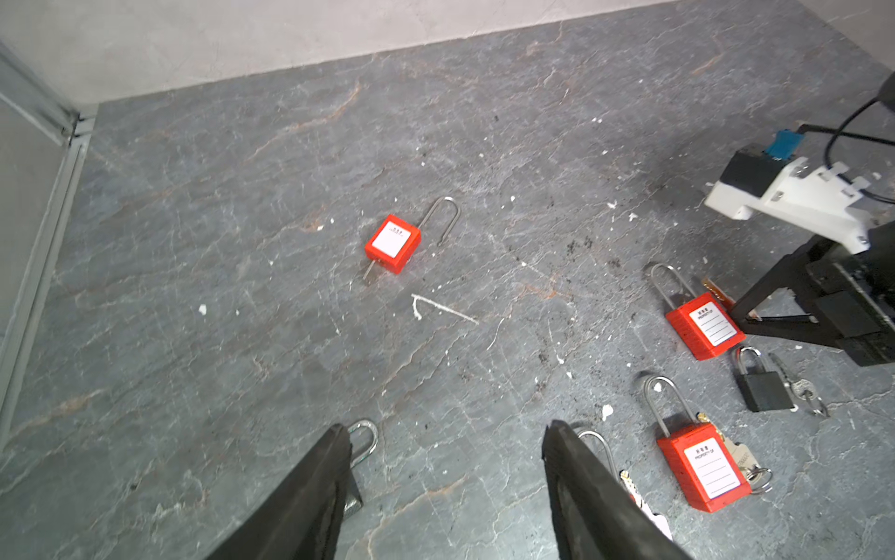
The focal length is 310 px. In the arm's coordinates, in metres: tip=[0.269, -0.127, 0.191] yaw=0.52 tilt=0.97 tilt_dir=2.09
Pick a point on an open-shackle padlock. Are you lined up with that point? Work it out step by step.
Open-shackle padlock: at (393, 242)
Going straight down, the gripper lands at: (444, 449)
Offset right in the image ≈ -0.049 m
Offset up in the image ≈ 0.168 m
Image right, in the arm's axes = (cos(yaw), sin(yaw)) = (cos(0.52), sin(0.52)) = (0.868, 0.497)
Image up, in the arm's axes = (-sin(yaw), cos(yaw)) = (-0.497, 0.868)
Move = offset right × image right + offset up × image up = -0.049 × (0.868, 0.497) + 0.168 × (-0.497, 0.868) = (-0.126, 0.121) m
Goal = tip + move = (0.269, -0.127) + (-0.126, 0.121) = (0.143, -0.006) m
Distance to move = √((-0.126)² + 0.121²) = 0.175 m
Lined up (within 0.02 m)? 0.175 ≥ 0.02, so no
